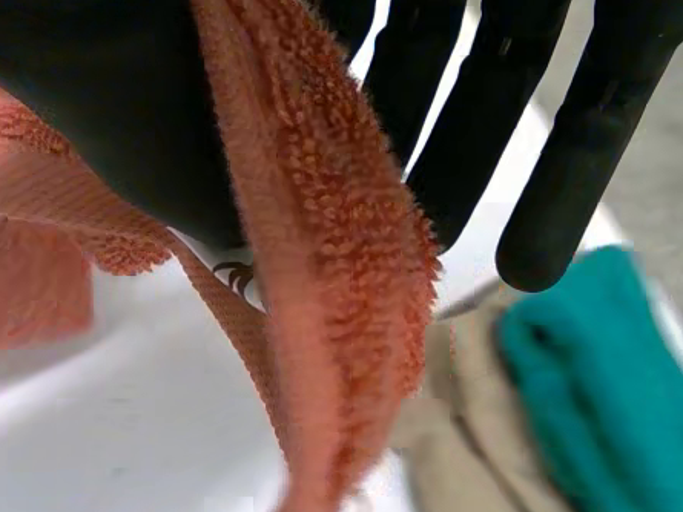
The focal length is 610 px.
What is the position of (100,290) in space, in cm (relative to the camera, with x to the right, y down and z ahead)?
(-12.1, 1.7, 30.5)

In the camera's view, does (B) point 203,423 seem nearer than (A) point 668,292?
Yes

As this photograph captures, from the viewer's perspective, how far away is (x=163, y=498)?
0.280 m

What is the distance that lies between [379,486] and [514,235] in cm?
26.3

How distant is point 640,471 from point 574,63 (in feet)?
1.571

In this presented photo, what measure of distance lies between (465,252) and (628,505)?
22.9 centimetres

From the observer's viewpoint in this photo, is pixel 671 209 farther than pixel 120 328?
Yes

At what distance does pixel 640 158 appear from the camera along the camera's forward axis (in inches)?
25.53

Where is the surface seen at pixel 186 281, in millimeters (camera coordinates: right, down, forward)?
(-85, 14, 334)

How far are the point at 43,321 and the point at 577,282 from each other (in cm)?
30.1

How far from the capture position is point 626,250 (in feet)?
1.466

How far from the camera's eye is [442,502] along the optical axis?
33.7 cm

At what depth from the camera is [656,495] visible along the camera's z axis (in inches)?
12.45

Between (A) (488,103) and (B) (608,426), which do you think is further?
(B) (608,426)

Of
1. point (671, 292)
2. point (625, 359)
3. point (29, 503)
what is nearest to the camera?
point (29, 503)

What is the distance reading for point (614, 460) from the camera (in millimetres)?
319

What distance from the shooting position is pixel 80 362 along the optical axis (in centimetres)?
28.5

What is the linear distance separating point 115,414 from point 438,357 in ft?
0.579

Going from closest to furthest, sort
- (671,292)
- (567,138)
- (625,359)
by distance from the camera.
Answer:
(567,138), (625,359), (671,292)

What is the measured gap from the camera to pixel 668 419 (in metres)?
0.369

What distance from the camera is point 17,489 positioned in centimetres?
24.8

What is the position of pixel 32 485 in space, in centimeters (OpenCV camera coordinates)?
(-13.0, 9.7, 25.2)

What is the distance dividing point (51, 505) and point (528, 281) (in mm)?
229
